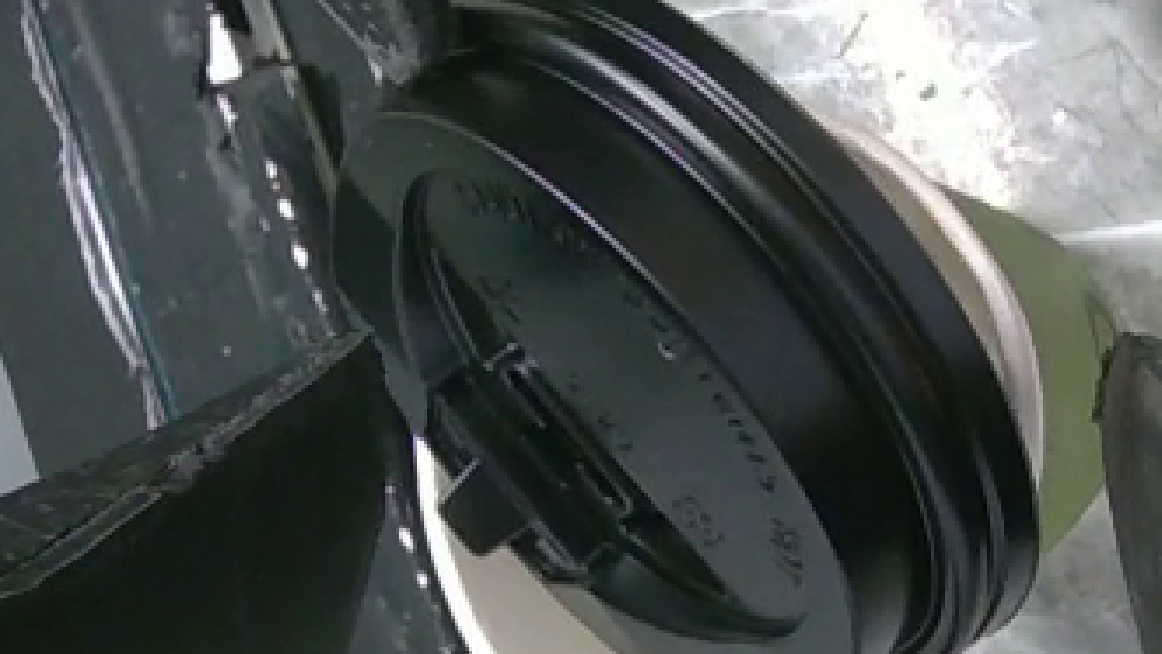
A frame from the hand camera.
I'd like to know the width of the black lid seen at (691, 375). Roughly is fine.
roughly 80 mm

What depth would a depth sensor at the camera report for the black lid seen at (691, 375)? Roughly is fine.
roughly 125 mm

